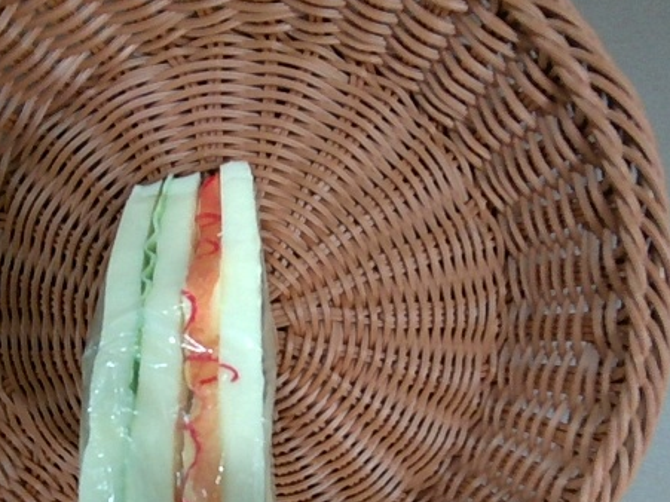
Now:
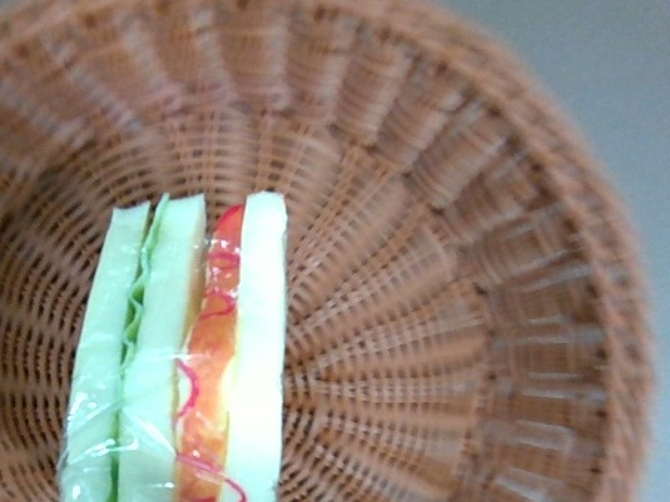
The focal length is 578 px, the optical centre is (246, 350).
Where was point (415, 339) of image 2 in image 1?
[429, 262]
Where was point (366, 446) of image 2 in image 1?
[383, 374]
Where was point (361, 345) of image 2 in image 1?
[375, 270]
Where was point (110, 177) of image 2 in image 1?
[116, 112]
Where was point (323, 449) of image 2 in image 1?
[339, 378]
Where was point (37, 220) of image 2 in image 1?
[46, 160]
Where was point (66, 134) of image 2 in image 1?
[69, 69]
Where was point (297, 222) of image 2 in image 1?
[306, 146]
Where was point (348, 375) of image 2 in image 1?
[362, 301]
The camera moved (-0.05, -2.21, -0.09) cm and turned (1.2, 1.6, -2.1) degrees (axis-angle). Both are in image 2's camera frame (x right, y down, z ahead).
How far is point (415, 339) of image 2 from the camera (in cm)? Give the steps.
Match in image 1: (429, 262)
Lens distortion: small
Corrected for the turn = (429, 262) rotated by (-1.2, -1.6, 2.1) degrees = (414, 281)
Shift in y = 281 − 339 = -58 px
Pixels from centre = 281 − 350 = -69 px
Depth = (focal length × move down − pixels from centre × move ahead) ÷ shift = (578 × (-2.21) − (-69) × (-0.09)) ÷ (-58) = (-1277.38 − 6.21) ÷ (-58) = -1283.59 ÷ (-58) = 22.1 cm
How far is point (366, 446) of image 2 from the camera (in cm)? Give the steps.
Match in image 1: (383, 374)
Lens distortion: small
Corrected for the turn = (383, 374) rotated by (-1.2, -1.6, 2.1) degrees = (365, 391)
Shift in y = 391 − 446 = -55 px
Pixels from centre = 391 − 350 = 41 px
Depth = (focal length × move down − pixels from centre × move ahead) ÷ shift = (578 × (-2.21) − 41 × (-0.09)) ÷ (-55) = (-1277.38 − (-3.69)) ÷ (-55) = -1273.69 ÷ (-55) = 23.2 cm
